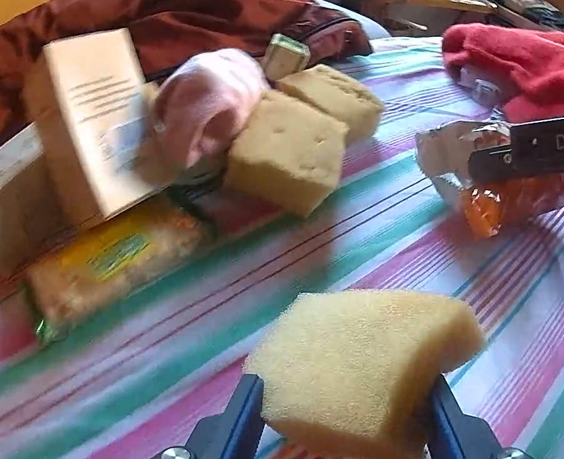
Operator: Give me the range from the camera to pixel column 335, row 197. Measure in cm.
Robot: 24.0 cm
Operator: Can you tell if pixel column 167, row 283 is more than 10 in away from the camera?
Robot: no
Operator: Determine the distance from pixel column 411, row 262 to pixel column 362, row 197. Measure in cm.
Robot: 5.9 cm
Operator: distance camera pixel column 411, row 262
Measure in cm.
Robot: 20.1 cm
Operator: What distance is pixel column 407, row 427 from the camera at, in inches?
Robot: 3.4 in
